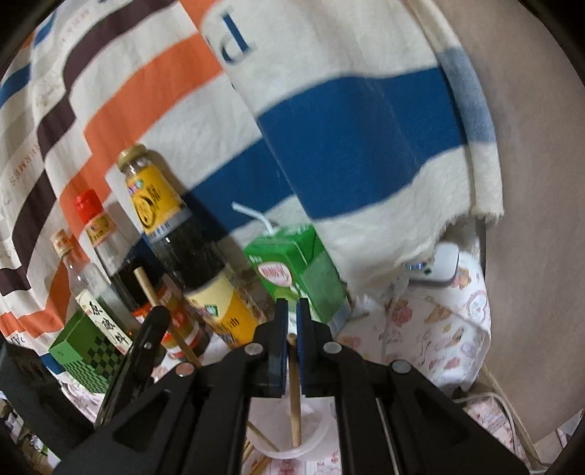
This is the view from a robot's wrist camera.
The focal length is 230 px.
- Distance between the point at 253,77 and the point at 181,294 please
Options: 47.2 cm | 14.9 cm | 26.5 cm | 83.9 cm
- 26.5 cm
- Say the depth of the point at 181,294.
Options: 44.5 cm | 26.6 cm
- 26.6 cm
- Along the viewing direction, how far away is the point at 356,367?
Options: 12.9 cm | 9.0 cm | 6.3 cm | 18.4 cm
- 6.3 cm
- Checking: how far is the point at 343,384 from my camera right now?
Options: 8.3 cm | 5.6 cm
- 5.6 cm
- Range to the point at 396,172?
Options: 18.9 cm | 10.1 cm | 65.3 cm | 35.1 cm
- 10.1 cm
